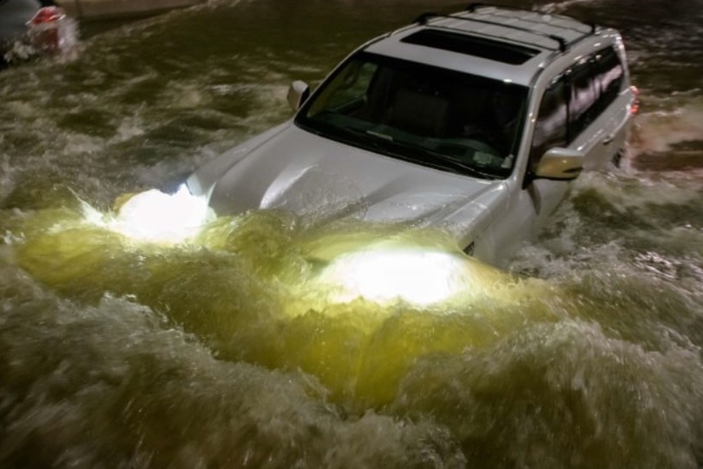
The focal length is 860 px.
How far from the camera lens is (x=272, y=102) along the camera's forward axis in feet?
34.1

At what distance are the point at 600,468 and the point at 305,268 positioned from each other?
74.1 inches

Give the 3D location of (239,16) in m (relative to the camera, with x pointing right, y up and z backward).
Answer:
(-1.99, 3.86, -15.19)

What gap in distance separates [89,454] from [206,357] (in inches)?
34.2

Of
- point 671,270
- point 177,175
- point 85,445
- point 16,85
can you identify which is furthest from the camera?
point 16,85

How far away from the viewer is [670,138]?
10335 mm

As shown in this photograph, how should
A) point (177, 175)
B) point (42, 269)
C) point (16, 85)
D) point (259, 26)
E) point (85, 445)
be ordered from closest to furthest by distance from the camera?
1. point (85, 445)
2. point (42, 269)
3. point (177, 175)
4. point (16, 85)
5. point (259, 26)

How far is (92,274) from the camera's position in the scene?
17.4 feet

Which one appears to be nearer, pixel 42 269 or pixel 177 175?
pixel 42 269

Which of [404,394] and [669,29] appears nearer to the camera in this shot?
[404,394]

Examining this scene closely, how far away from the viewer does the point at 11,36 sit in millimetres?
9094

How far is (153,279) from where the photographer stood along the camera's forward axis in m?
5.21

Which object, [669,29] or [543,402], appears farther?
[669,29]

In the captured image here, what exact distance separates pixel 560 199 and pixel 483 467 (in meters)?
2.56

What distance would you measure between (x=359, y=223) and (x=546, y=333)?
49.0 inches

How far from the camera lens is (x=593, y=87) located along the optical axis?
6.76 metres

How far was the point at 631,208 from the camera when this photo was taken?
24.8ft

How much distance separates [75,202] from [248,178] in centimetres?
197

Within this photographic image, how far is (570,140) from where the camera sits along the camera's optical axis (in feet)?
20.5

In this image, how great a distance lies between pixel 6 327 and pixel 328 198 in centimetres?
198

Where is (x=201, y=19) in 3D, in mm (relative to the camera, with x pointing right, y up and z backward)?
(-2557, 3669, -14677)

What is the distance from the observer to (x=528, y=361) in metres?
4.78

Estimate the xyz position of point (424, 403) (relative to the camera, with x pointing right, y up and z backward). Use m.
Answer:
(0.38, -0.87, -4.48)
